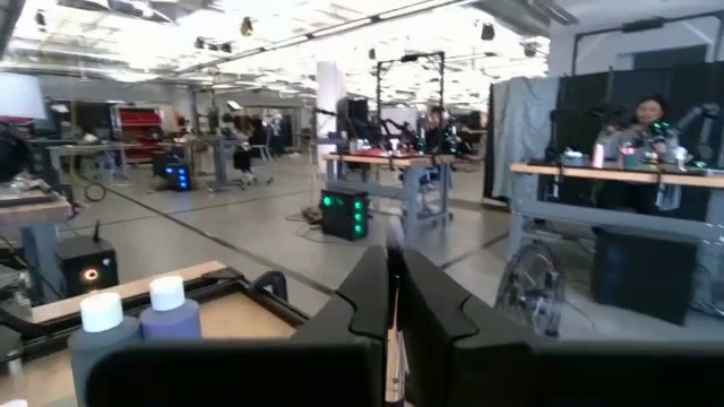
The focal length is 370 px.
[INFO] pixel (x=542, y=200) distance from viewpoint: 2805 millimeters
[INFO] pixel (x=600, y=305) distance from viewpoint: 2302 millimeters
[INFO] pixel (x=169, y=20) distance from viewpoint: 4957 millimeters
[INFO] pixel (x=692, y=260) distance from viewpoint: 2027 millimeters
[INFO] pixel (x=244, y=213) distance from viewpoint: 4639 millimeters
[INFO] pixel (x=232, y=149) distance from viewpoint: 5815 millimeters
